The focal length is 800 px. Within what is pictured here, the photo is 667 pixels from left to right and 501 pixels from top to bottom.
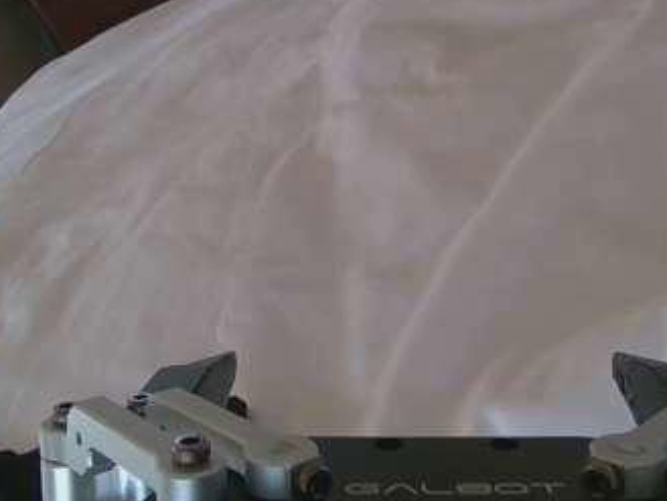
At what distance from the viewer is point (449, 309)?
36.0 cm

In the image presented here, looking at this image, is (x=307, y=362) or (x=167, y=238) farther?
(x=167, y=238)

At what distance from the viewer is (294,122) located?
0.613m

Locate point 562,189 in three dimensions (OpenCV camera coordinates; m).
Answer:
(0.112, -0.030, 0.382)

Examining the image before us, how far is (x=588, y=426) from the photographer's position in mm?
259

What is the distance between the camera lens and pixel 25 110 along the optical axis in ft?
4.138

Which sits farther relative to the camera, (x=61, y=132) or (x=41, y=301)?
(x=61, y=132)

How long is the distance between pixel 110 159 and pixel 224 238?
0.318 m

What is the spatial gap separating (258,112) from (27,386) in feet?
0.964

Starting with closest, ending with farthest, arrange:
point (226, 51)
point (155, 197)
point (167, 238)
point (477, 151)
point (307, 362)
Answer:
point (307, 362), point (477, 151), point (167, 238), point (155, 197), point (226, 51)

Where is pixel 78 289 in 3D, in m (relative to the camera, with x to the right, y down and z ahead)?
(-0.177, 0.026, 0.570)

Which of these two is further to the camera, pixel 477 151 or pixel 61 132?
pixel 61 132

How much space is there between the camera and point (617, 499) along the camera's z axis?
11.9 centimetres

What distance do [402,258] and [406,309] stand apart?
40 mm

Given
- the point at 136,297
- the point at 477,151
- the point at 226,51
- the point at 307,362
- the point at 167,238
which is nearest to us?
the point at 307,362

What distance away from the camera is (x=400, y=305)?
383 millimetres

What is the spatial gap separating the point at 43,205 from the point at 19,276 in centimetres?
13.5

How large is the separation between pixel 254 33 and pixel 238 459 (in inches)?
32.99

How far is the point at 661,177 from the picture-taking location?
0.356 m

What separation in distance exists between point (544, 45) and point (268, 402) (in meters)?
0.294

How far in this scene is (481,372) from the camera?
0.320m

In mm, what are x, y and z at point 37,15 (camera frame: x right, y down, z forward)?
(-1093, -874, 2954)

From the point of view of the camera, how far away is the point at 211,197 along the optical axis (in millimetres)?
581
